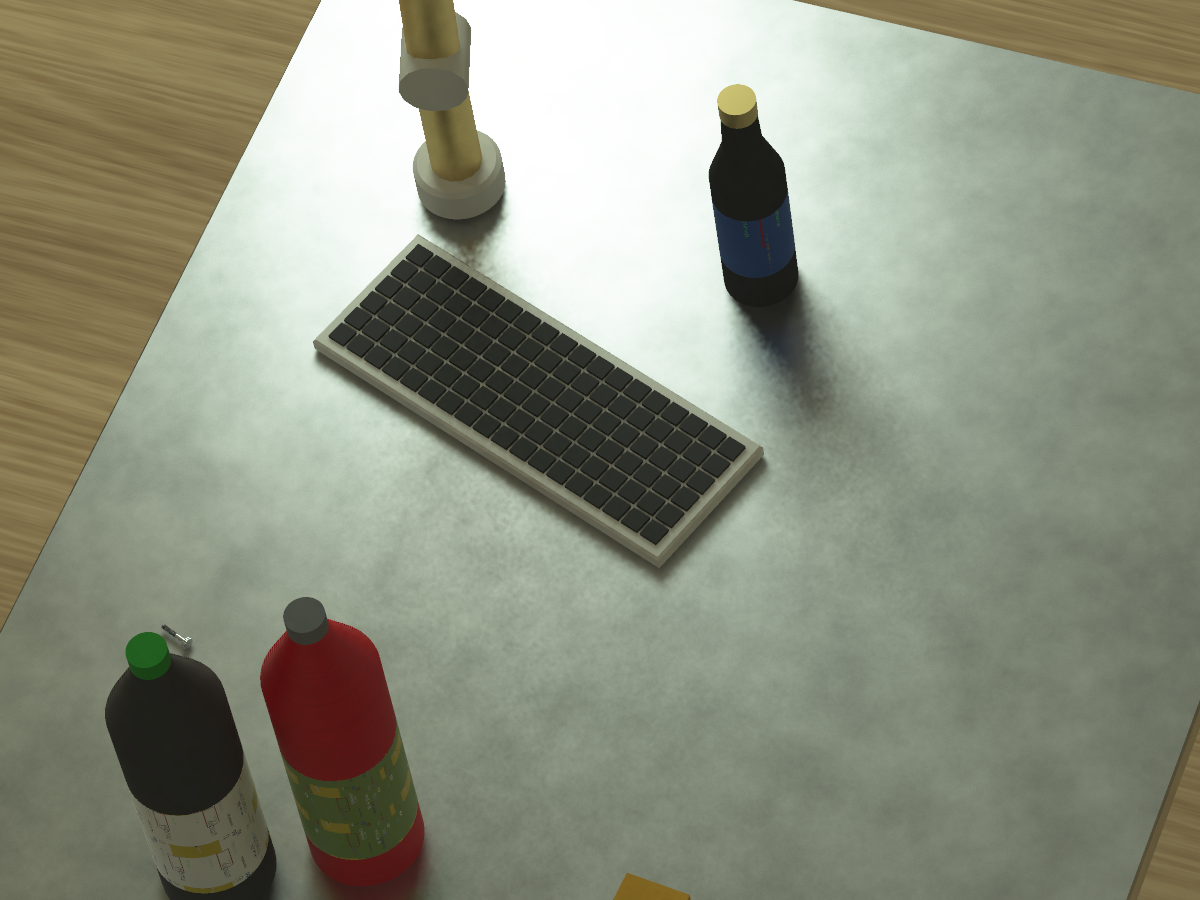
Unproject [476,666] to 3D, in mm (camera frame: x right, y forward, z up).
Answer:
(-95, 4111, -166)

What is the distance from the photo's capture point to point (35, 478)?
5239 mm

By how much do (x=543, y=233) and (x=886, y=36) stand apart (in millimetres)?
335

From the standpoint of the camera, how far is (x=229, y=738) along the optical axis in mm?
3856

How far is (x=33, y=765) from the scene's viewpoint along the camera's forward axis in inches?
161.54

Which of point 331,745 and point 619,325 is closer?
point 331,745

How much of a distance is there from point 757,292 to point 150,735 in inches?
27.93

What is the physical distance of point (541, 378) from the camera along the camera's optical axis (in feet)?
13.893

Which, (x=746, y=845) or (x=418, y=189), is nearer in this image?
(x=746, y=845)

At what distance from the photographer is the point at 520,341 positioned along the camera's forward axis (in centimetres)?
425.7

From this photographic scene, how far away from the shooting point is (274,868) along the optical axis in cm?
402.2

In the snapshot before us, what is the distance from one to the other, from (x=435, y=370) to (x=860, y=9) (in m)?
1.325

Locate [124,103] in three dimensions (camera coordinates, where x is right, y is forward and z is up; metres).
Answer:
(-0.487, 5.490, 0.355)

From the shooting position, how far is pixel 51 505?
17.121 ft

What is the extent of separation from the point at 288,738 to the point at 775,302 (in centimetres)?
64.1

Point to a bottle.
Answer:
[751,206]

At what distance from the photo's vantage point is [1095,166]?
431.5cm

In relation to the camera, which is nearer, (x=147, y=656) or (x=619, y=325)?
(x=147, y=656)
